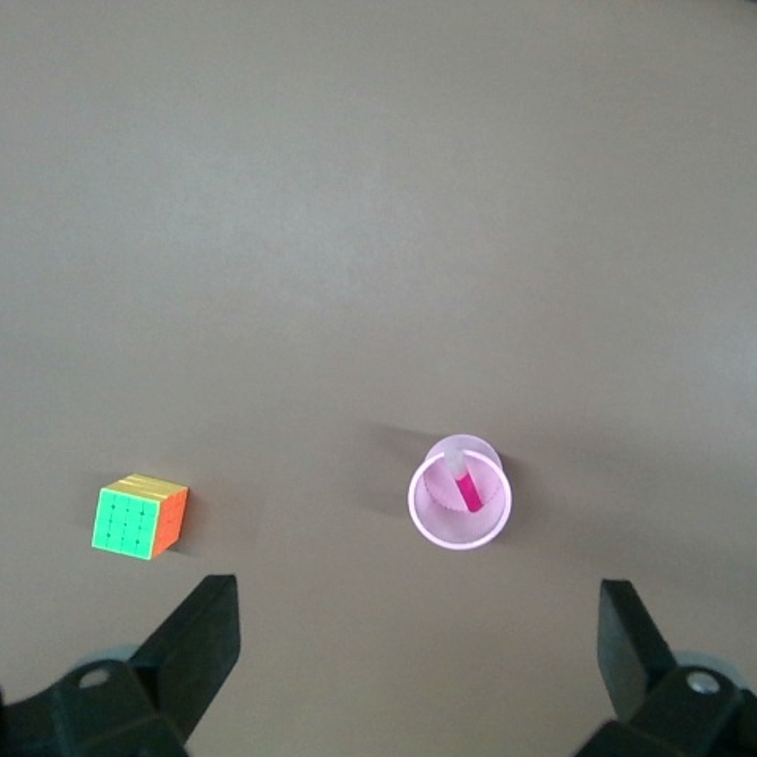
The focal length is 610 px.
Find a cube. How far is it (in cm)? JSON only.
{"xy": [139, 514], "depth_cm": 58.9}
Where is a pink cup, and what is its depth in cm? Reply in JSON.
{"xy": [438, 506], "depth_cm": 62.3}
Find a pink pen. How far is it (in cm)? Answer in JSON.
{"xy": [455, 462], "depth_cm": 55.5}
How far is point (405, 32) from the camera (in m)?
0.60
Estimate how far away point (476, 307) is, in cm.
62.1
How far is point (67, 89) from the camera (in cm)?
61.1
